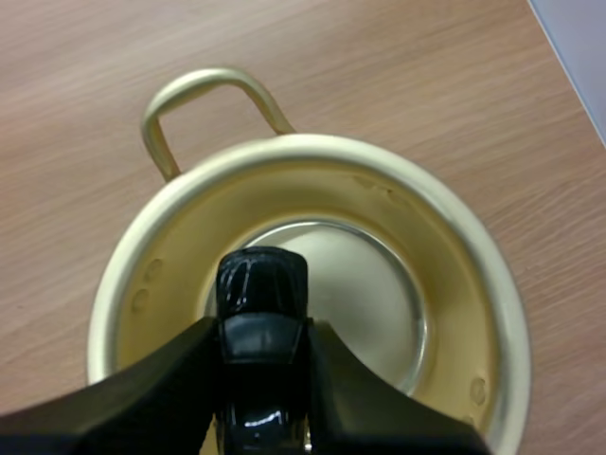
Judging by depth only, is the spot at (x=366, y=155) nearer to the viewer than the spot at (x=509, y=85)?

yep

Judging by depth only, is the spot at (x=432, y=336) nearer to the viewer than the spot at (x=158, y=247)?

nope

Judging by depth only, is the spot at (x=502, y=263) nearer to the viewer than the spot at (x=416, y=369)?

yep

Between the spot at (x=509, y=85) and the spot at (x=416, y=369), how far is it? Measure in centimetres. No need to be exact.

Close to 17cm.

